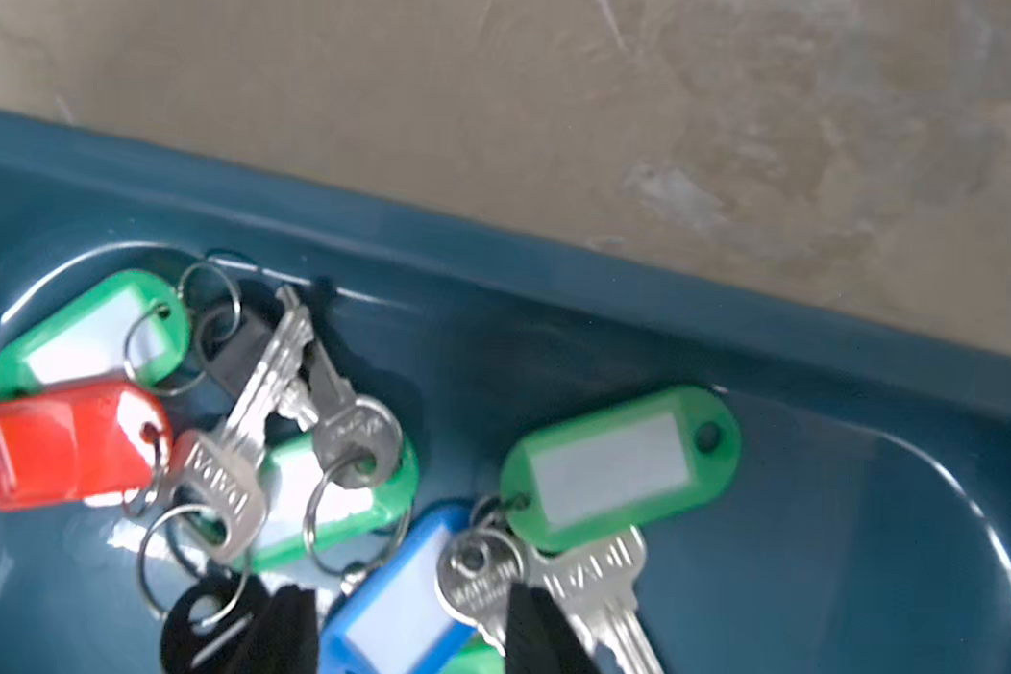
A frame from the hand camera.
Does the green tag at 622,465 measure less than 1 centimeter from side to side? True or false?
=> false
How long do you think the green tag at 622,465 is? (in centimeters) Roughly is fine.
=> Probably 5 centimeters.
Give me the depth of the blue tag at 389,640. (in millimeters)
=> The camera is 134 millimeters from the blue tag at 389,640.
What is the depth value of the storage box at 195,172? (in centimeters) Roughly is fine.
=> 7 centimeters or so.
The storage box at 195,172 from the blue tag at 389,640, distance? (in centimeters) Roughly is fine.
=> 11 centimeters or so.
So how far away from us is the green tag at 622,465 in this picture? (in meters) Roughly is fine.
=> That's 0.13 meters.
